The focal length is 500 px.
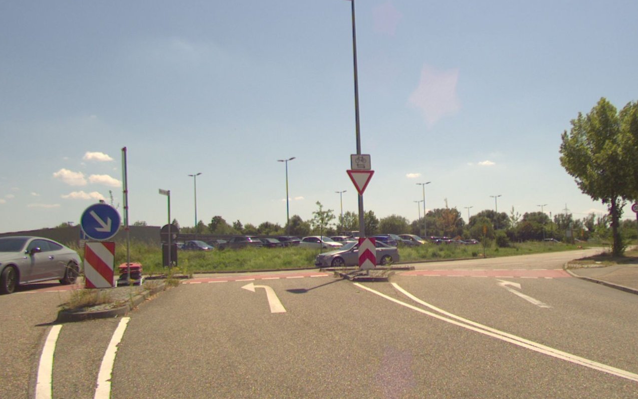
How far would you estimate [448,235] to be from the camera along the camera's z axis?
43136 millimetres

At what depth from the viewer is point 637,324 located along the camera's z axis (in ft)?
27.8

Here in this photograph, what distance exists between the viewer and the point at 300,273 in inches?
1255

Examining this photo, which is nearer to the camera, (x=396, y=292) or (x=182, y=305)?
(x=182, y=305)

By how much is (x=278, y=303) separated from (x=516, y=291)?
295 inches

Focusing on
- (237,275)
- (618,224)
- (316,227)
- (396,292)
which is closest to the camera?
(396,292)

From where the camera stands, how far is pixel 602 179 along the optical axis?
2341 cm

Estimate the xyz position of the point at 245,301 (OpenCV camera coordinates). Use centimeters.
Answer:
(-166, 226, 1151)

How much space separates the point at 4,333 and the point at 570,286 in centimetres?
1513

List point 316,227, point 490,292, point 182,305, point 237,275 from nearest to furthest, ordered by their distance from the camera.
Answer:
point 182,305 → point 490,292 → point 237,275 → point 316,227

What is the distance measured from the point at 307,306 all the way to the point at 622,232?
19361 mm

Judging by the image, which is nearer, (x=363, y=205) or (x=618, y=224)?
(x=363, y=205)

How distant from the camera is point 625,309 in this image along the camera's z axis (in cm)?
1032

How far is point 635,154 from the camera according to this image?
21023mm

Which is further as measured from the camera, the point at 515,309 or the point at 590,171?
the point at 590,171

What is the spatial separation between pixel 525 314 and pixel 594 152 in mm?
16814

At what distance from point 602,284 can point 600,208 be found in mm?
6597

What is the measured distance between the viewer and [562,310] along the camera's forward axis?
9976mm

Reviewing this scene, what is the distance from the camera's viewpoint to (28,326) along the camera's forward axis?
8884mm

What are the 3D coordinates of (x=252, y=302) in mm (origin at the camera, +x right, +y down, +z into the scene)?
(-1440, 2212, 11176)

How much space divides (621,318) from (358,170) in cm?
756

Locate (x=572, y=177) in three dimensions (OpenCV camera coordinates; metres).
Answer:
(12.18, -1.05, 23.19)

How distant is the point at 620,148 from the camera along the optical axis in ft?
72.2
